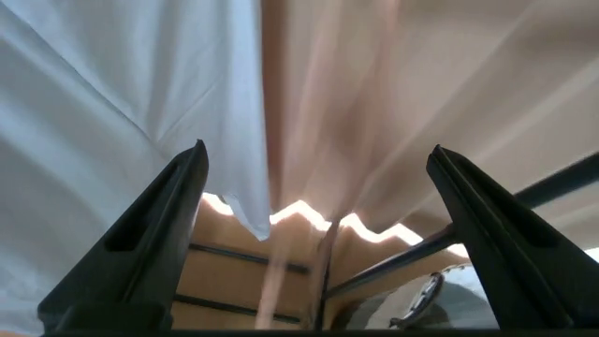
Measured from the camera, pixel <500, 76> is 47.8 centimetres away.
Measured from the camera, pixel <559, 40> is 41.6 centimetres away.
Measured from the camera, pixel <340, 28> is 40.9 centimetres away.
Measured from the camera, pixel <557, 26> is 39.7 centimetres away.
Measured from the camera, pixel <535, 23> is 39.5 centimetres away.
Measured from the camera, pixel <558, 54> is 43.6 centimetres away.
